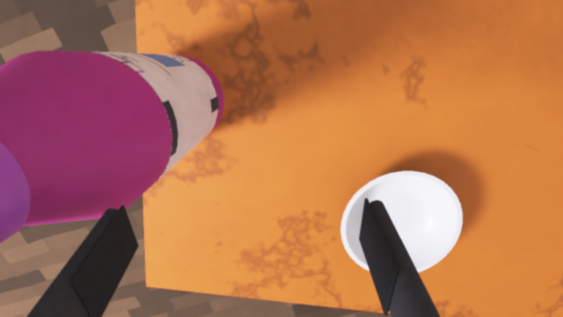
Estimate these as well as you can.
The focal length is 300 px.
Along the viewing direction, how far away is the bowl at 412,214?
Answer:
Maybe 0.211 m.
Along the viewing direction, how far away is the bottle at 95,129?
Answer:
Maybe 0.079 m.
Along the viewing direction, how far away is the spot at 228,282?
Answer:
Maybe 0.239 m.
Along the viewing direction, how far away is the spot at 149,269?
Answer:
Maybe 0.237 m.
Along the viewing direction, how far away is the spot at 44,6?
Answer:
Maybe 0.179 m.
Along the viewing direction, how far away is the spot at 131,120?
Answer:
Maybe 0.087 m.
